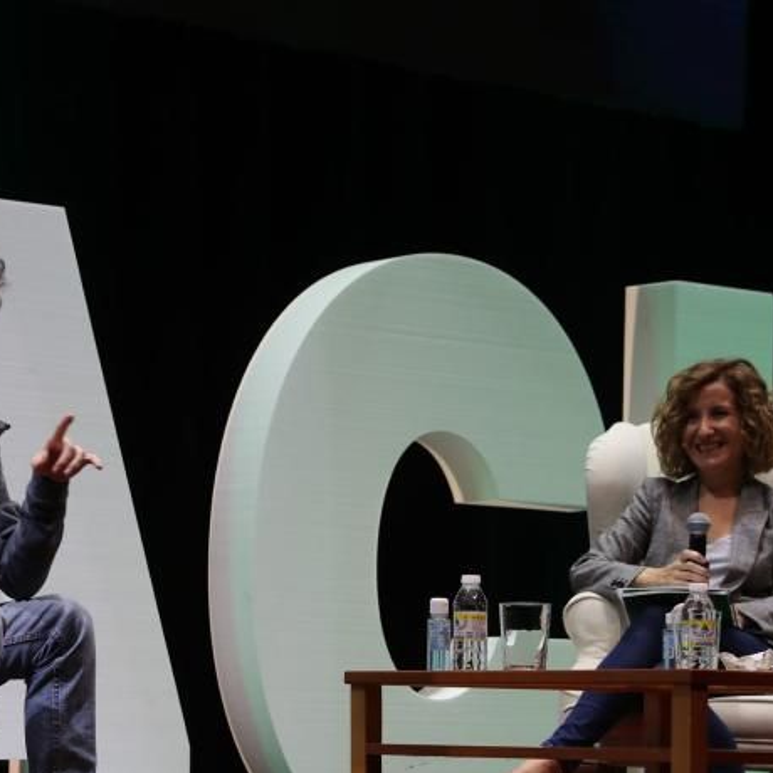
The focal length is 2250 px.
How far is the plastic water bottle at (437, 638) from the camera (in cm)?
366.0
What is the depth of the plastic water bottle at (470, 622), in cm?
364.5
